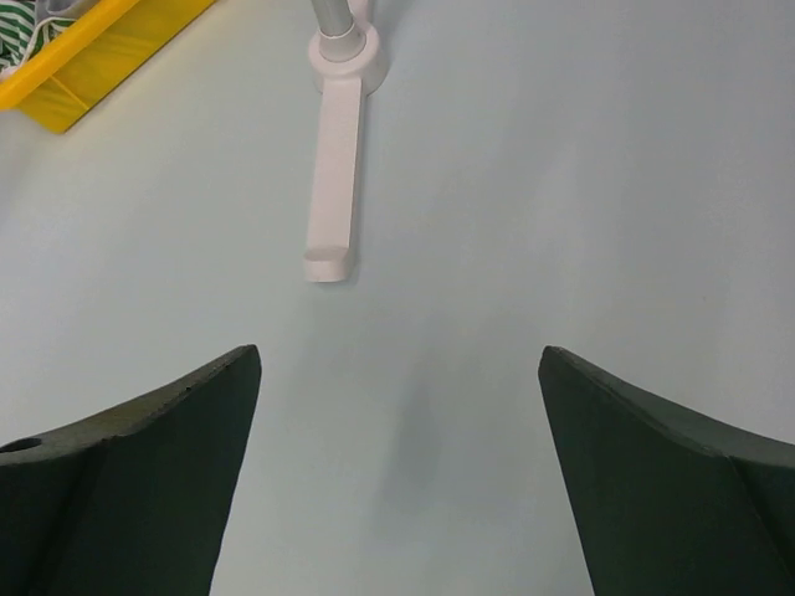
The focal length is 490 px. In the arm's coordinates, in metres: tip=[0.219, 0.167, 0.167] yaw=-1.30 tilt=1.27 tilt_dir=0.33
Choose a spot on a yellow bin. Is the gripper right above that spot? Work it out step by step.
Yellow bin: at (117, 36)
Spot straight below the gripper: (450, 420)
Gap right in the picture ≈ -0.254 m
Gap up in the picture ≈ 0.304 m
Picture right, in the arm's axes = (cos(yaw), sin(yaw)) = (cos(-1.30), sin(-1.30)) = (0.267, -0.964)
Picture up, in the arm's axes = (-sin(yaw), cos(yaw)) = (0.964, 0.267)
Move = gap right × picture right + gap up × picture up = -0.254 × (0.267, -0.964) + 0.304 × (0.964, 0.267) = (0.225, 0.326) m
New position = tip + move = (0.219, 0.167) + (0.225, 0.326) = (0.444, 0.493) m
Distance to move = √(0.225² + 0.326²) = 0.396 m
Lined up (within 0.02 m)? 0.396 ≥ 0.02, so no
